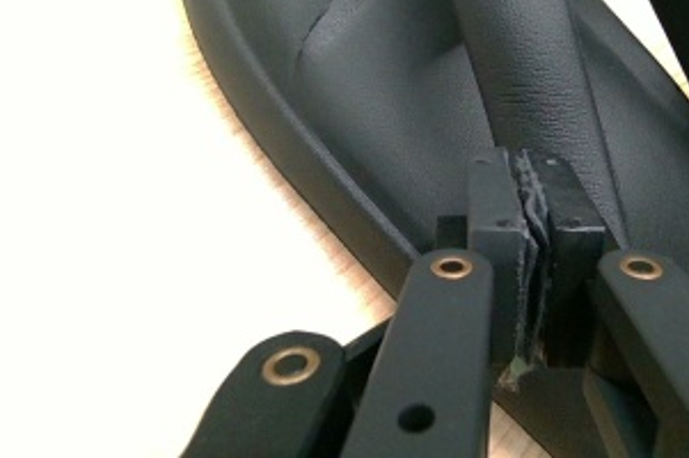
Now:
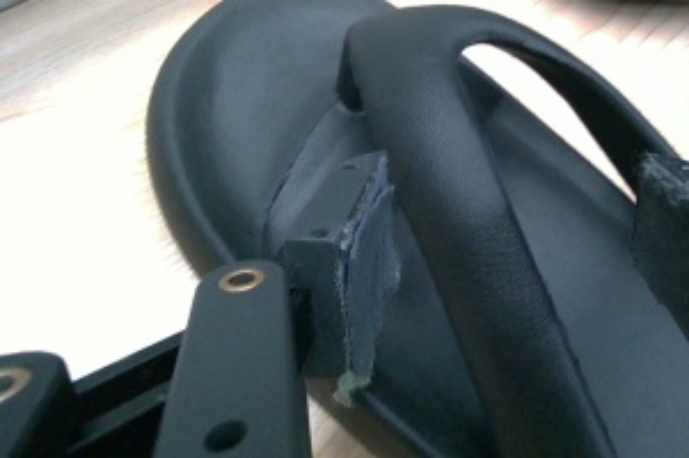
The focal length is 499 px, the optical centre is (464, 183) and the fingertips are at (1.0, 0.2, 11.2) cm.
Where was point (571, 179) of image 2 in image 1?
[628, 68]
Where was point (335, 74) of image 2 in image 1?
out of view
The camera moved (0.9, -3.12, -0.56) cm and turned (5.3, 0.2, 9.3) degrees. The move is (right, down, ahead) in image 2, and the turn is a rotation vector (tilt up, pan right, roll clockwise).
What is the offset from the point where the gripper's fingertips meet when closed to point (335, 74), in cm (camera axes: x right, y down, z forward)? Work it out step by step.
Same point in image 1: out of view, so can't triangulate
Estimated depth: about 17.1 cm
Right of the camera = (x - centre x) * depth / focal length = (335 - 464) * 17.1 / 499 = -4.4 cm
Down from the camera = (y - centre y) * depth / focal length = (74 - 183) * 17.1 / 499 = -3.7 cm
Offset = (right, down, depth) - fingertips = (-4.4, -3.7, 17.1) - (1.0, 0.2, 11.2) = (-5.4, -3.9, 5.9) cm
Is that point where the fingertips would close? no
